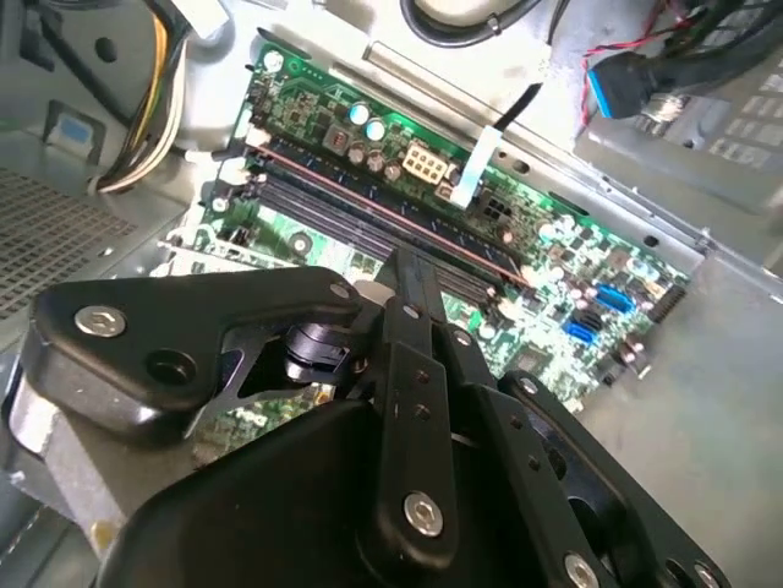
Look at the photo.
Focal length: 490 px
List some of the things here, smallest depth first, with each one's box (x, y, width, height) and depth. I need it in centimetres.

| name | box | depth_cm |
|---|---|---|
| red wire | [579, 0, 111, 134] | 17.8 |
| blue black connector | [587, 51, 70, 68] | 18.2 |
| black cable with label | [493, 83, 49, 49] | 21.8 |
| yellow black wire bundle | [42, 0, 148, 194] | 22.5 |
| green motherboard | [193, 43, 495, 366] | 25.9 |

